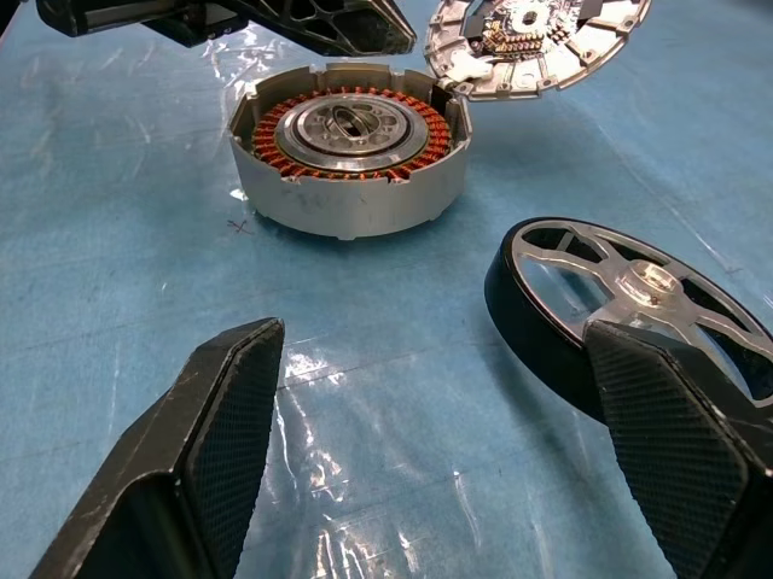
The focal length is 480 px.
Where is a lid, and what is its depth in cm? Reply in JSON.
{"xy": [492, 48], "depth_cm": 20.5}
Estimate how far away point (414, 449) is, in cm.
13.7
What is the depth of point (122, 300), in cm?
17.3
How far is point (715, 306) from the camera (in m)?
0.150
